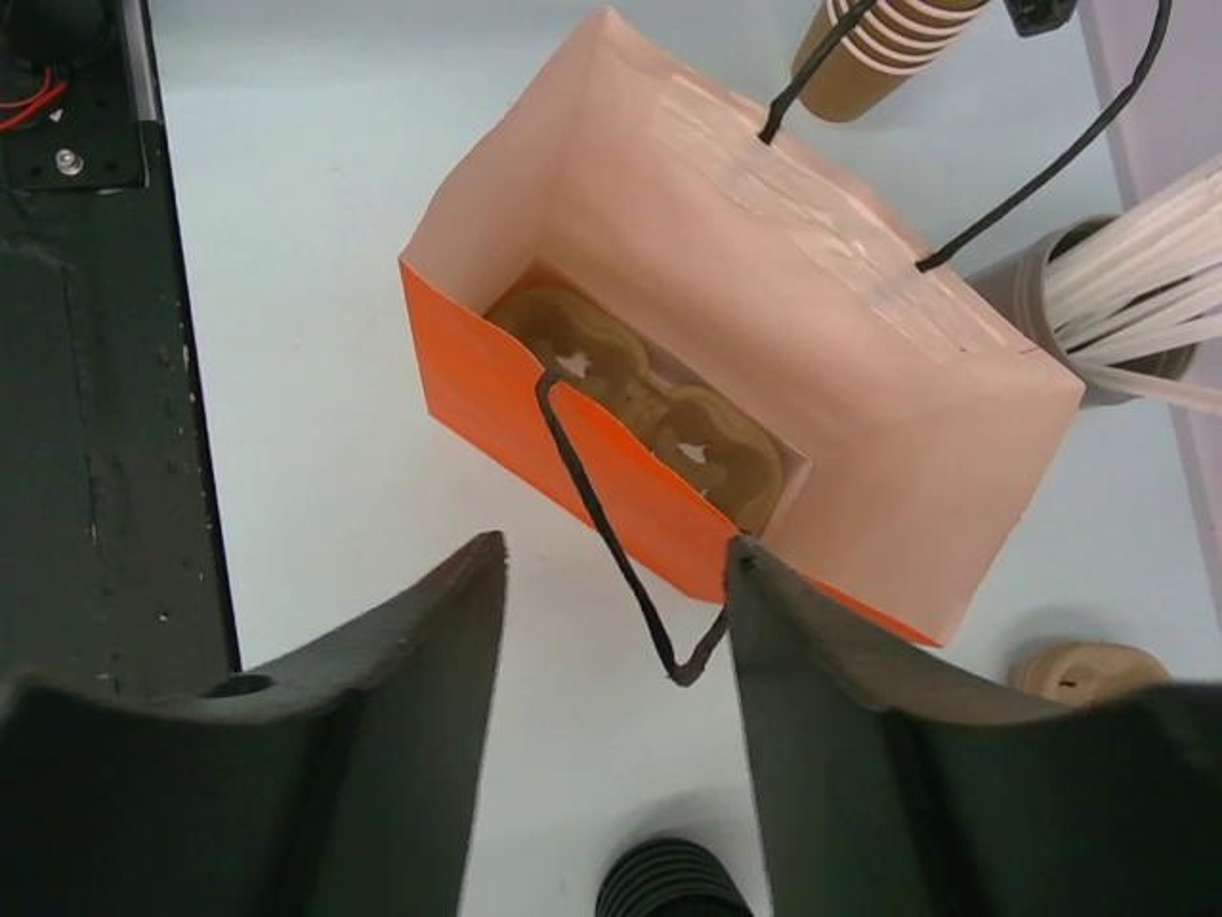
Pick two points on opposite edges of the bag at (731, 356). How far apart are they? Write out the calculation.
Real span ≈ 22.1 cm
Endpoints: (460, 164), (999, 546)
Span in the image = √((999 - 460)² + (546 - 164)²) = 661 px
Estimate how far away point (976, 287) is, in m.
0.457
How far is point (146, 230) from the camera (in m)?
0.447
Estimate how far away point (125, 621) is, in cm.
42.3
